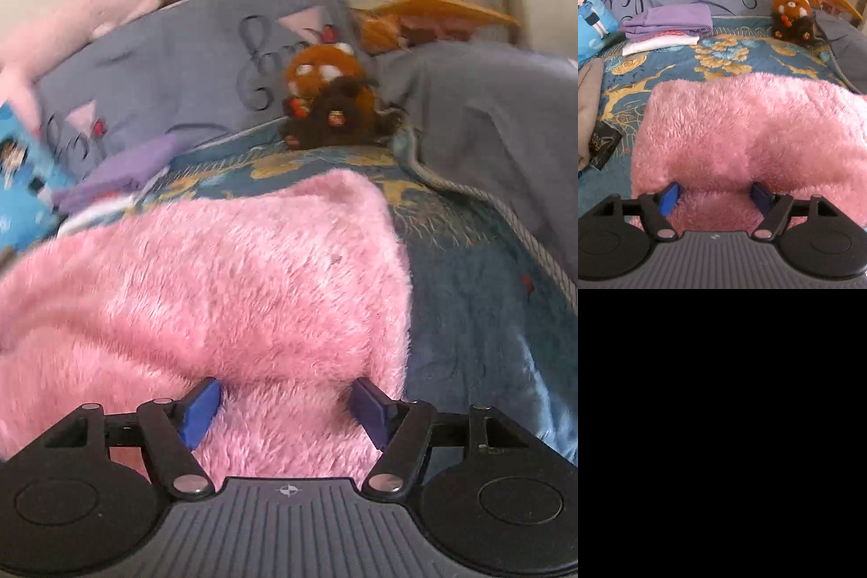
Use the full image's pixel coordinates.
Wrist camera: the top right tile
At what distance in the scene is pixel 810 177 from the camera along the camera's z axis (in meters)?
0.152

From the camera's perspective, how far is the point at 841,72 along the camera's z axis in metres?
0.421

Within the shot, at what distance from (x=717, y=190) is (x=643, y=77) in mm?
318

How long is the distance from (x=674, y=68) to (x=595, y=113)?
20.6 cm

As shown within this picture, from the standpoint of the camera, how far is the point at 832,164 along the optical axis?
0.158 metres

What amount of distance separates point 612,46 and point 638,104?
1.202 ft

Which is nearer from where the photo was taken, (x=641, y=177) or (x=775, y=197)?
(x=775, y=197)

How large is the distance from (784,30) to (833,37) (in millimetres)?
197

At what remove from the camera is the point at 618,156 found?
0.232m

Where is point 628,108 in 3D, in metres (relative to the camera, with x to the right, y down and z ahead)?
(-0.181, -0.070, 0.276)

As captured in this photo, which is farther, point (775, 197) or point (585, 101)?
point (585, 101)

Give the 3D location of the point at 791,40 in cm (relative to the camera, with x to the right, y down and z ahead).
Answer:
(25.7, -38.2, 48.2)

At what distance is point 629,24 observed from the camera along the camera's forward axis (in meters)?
0.320

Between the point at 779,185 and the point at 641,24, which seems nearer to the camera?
the point at 779,185

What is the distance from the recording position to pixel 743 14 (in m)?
0.481

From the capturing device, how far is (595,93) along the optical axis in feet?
0.843

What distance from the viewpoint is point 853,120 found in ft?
0.640

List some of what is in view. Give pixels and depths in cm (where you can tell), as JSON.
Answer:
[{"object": "plush toy", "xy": [792, 20], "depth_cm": 43.5}, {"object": "bed", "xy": [681, 64], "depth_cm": 35.7}, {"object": "pink fleece", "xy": [761, 133]}]
